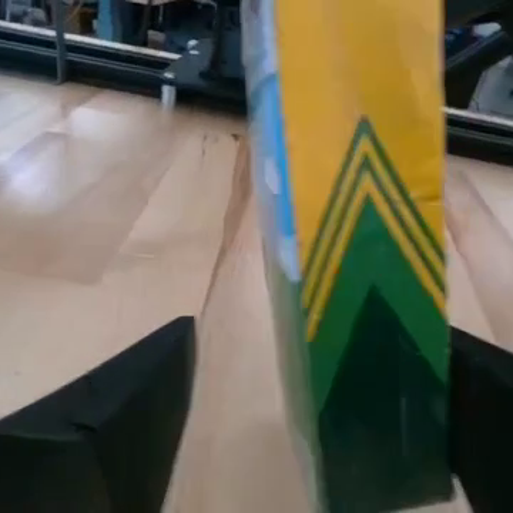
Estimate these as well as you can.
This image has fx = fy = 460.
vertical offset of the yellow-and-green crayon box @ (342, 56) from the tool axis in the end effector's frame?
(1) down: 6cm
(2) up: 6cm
2
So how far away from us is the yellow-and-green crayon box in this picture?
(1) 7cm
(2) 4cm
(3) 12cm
1
